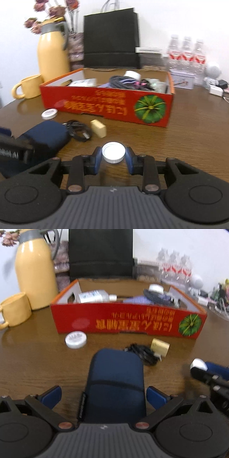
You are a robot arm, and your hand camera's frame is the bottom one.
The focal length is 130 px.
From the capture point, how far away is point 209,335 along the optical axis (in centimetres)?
29.5

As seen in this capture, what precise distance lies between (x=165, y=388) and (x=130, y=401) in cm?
7.8

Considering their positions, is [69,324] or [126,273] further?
[126,273]

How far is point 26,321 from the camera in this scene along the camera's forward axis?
0.32m

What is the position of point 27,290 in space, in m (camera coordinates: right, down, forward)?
(-0.270, -0.178, 0.325)

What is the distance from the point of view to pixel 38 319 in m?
0.32

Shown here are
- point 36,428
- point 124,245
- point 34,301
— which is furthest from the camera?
point 124,245

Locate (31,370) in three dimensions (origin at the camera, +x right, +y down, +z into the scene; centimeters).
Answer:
(-13.9, 4.3, 18.3)

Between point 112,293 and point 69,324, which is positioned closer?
point 69,324

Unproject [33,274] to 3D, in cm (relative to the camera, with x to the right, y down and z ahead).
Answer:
(-23.9, -22.1, 30.5)

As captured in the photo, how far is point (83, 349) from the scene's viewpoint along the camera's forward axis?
0.23 metres

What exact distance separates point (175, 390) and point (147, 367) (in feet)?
0.19

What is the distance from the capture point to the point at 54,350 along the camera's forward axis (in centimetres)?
22.3

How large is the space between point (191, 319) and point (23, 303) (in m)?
0.42

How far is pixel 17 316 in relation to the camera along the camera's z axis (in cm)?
29.2

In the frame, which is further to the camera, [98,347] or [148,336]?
[148,336]

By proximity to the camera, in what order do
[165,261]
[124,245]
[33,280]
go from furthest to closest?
[165,261], [124,245], [33,280]

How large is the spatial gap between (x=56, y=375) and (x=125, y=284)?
1.157ft

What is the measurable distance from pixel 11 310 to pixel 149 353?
0.36m

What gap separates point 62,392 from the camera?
15.8 centimetres

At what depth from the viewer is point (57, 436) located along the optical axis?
0.04 metres

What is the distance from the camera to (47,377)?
176 millimetres

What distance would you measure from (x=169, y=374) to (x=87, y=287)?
0.37m
